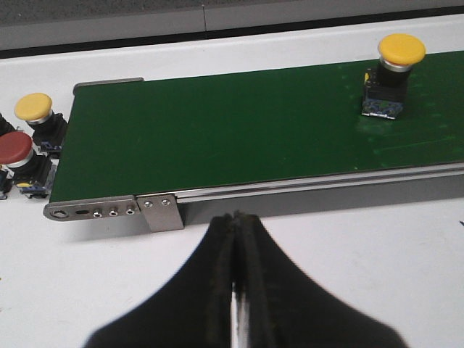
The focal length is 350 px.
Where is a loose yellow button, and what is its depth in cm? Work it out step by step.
Location: (34, 108)
Endpoints: (14, 108), (51, 108)
Apparent span = 51 - 14 = 37 px
Actual span: about 3.7 cm
Distance = focal length * actual span / apparent span = 350 * 3.7 / 37 = 35.0 cm
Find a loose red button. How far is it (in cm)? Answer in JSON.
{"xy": [16, 149], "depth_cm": 34.1}
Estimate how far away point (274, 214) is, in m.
0.376
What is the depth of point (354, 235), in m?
0.358
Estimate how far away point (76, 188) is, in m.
0.320
